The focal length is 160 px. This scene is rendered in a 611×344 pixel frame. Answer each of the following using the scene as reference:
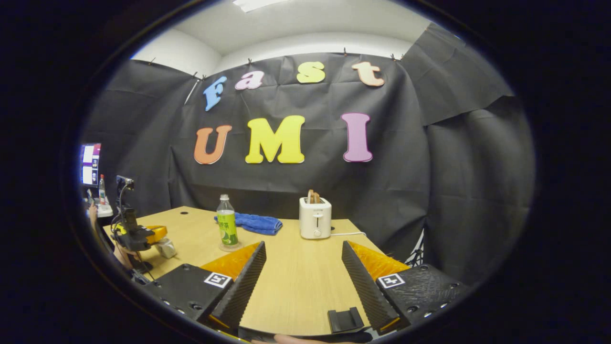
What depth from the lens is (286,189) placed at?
84.3 cm

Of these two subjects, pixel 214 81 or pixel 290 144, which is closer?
pixel 290 144

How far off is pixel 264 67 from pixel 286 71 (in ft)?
0.792

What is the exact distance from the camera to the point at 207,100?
0.979 meters

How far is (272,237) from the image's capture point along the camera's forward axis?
59.7cm

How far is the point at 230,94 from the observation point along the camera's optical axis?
0.945 meters

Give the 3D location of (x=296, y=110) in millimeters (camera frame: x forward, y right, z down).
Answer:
(865, -65, -453)

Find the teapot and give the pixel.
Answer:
[166, 248]

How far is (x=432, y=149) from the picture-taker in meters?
0.636

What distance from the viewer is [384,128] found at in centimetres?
76.1

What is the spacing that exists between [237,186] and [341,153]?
656mm

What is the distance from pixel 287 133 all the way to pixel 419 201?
0.901 m

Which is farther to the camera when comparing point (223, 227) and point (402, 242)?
point (402, 242)

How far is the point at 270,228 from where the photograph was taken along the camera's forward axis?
2.086 feet

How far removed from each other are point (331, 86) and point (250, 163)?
770 millimetres

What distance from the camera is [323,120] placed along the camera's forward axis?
83.2 cm

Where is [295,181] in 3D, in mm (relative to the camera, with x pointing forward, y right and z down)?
(838, -63, 36)

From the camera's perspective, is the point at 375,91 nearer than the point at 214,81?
Yes
